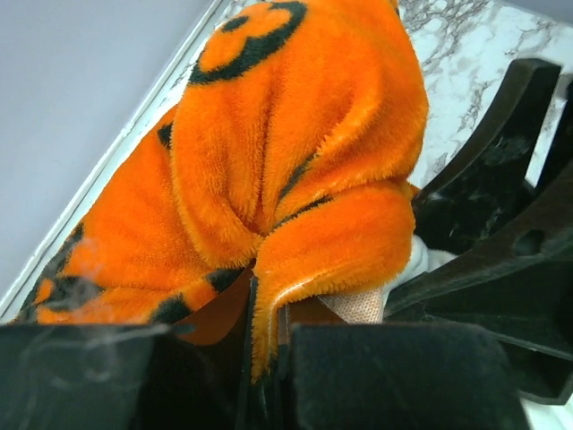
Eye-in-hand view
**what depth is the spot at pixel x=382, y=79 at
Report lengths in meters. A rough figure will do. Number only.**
0.11

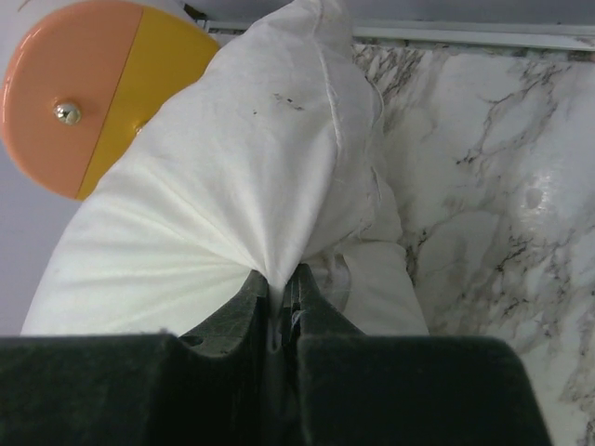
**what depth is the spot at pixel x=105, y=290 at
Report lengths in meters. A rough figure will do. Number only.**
0.16

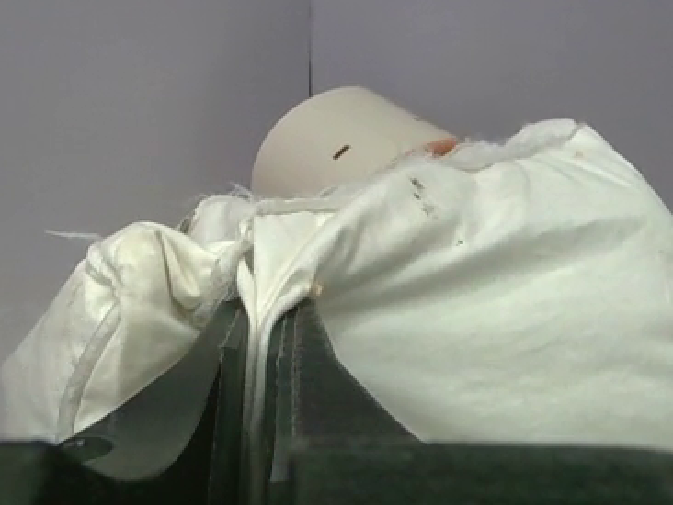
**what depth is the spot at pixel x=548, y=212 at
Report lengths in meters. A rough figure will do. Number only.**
0.19

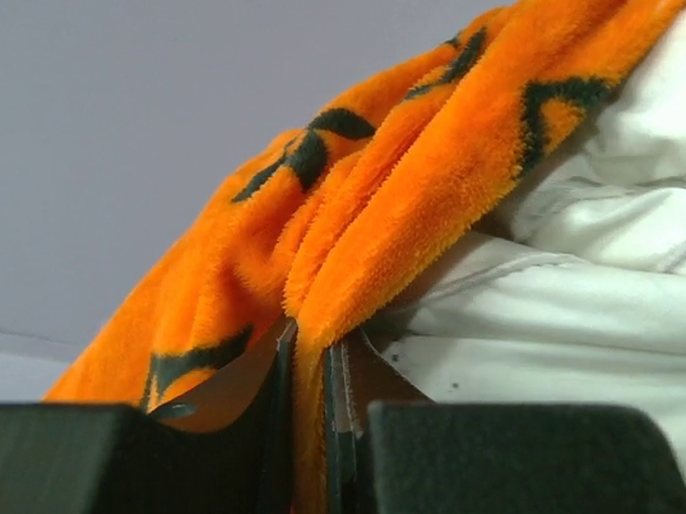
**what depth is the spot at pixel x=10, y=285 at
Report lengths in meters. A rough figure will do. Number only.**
0.60

